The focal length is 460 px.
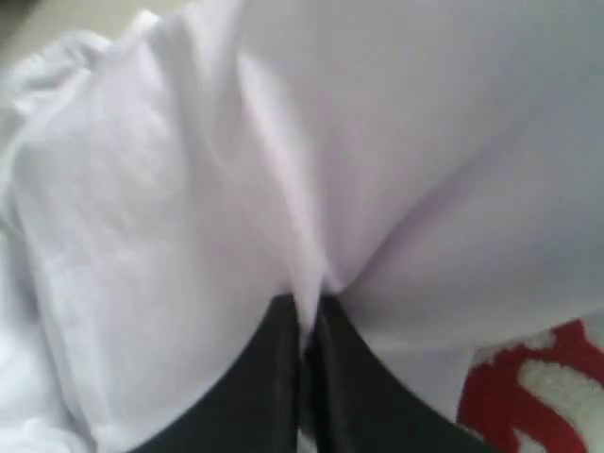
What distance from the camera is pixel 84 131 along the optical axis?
19.1 cm

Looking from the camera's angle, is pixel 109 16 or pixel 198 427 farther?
pixel 109 16

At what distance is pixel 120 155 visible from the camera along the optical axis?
0.19 metres

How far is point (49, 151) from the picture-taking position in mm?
190

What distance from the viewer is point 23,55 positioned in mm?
213

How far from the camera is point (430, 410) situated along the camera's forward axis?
69 mm

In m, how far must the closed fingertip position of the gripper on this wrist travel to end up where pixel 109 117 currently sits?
0.13

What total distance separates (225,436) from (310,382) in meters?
0.05

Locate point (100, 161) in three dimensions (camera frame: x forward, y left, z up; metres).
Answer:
(0.189, 0.081, 0.018)

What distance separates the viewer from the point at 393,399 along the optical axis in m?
0.07

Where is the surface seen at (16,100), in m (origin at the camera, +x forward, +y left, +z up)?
(0.203, 0.123, 0.045)

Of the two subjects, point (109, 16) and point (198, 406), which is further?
point (109, 16)

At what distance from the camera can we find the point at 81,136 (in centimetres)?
19.0

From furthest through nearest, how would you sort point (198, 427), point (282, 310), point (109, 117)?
point (109, 117)
point (282, 310)
point (198, 427)

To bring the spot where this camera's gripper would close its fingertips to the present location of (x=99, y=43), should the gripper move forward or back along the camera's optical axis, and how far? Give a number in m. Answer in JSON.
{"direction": "forward", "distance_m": 0.087}

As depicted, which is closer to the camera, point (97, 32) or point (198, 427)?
point (198, 427)

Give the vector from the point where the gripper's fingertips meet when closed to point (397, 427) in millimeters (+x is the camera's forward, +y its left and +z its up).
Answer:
(-56, -12, 2)

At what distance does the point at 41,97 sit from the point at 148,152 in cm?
6.0

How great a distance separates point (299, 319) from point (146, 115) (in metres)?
0.12

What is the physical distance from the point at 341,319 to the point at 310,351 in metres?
0.01

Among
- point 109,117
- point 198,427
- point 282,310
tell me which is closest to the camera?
point 198,427

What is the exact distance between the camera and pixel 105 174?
18.8 centimetres

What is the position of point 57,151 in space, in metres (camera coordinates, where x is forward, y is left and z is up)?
(0.190, 0.098, 0.022)

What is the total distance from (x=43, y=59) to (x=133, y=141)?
0.203 feet

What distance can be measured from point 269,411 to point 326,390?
0.53 inches

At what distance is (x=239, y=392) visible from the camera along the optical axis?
7.4 centimetres
